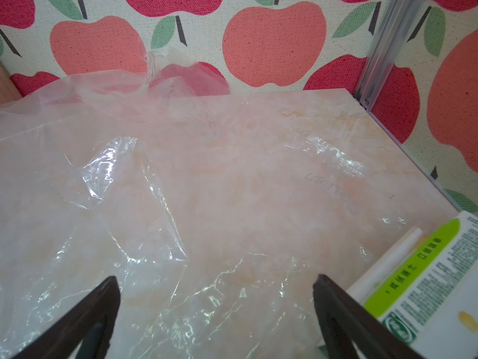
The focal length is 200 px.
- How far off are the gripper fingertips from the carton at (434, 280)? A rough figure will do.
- Right now, the carton at (434, 280) is 0.14m from the gripper tips.
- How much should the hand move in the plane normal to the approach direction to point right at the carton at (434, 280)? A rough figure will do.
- To center the carton at (434, 280) on the tool axis, the gripper moves 0.14m to the right and 0.02m down.
